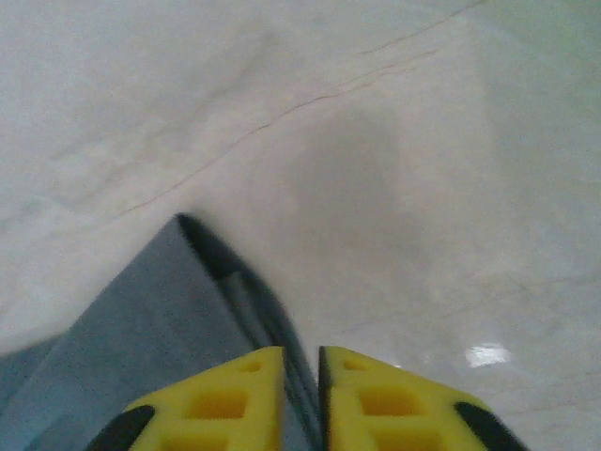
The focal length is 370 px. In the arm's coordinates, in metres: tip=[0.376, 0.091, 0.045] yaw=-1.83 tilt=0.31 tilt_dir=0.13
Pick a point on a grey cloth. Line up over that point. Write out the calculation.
Grey cloth: at (186, 309)
Where the gripper would land: (313, 315)
Error right in the picture ≈ -0.040 m
Error up in the picture ≈ 0.004 m
Picture right, in the arm's axes = (cos(yaw), sin(yaw)) = (cos(-1.83), sin(-1.83)) = (-0.256, -0.967)
Picture up, in the arm's axes = (-sin(yaw), cos(yaw)) = (0.967, -0.256)
Move = error right · picture right + error up · picture up = -0.040 · (-0.256, -0.967) + 0.004 · (0.967, -0.256) = (0.014, 0.038) m
New position = tip + move = (0.376, 0.091) + (0.014, 0.038) = (0.390, 0.129) m
Length of the move = √(0.014² + 0.038²) = 0.040 m
Lined up before the move (within 0.02 m)? 0.040 ≥ 0.02, so no
